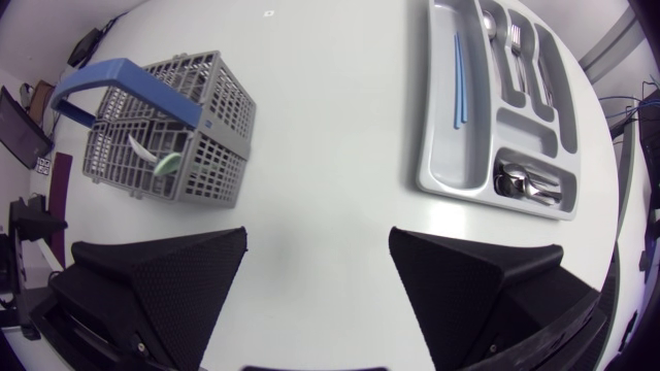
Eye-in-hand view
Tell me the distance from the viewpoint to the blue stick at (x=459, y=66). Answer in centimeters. 27.4
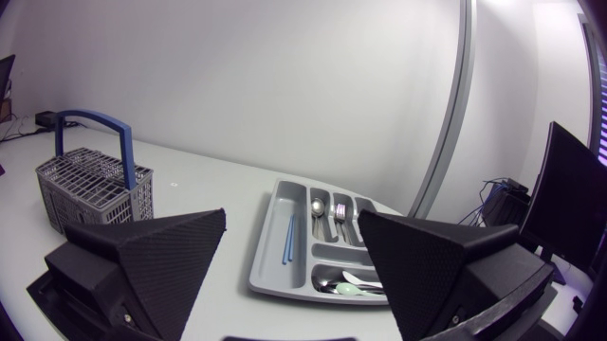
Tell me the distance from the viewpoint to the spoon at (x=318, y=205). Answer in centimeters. 56.8
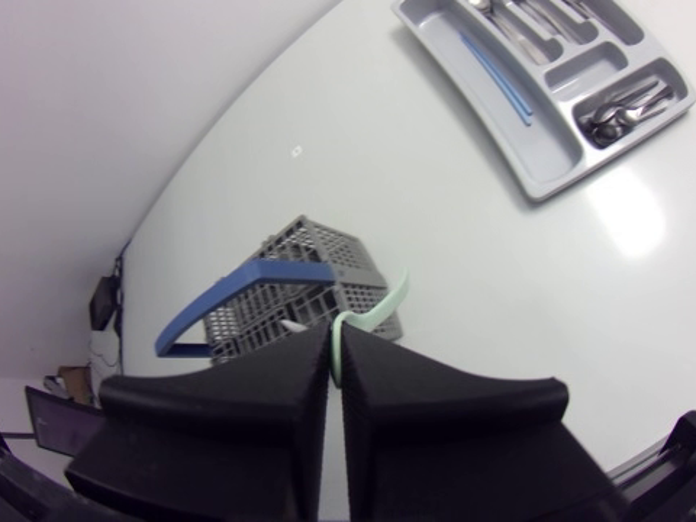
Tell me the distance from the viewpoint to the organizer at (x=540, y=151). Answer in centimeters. 31.9
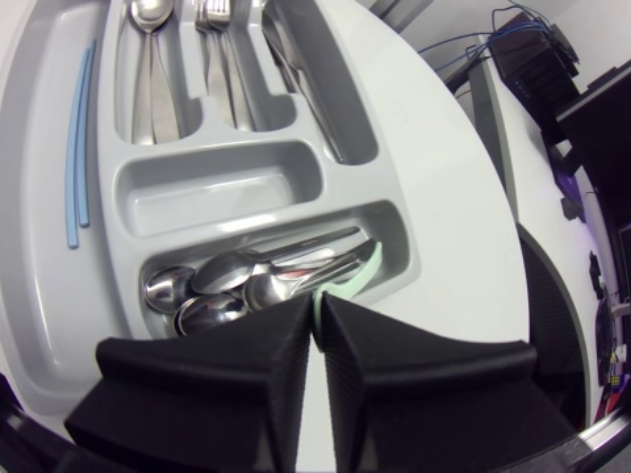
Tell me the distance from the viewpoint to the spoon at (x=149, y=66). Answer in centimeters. 18.7
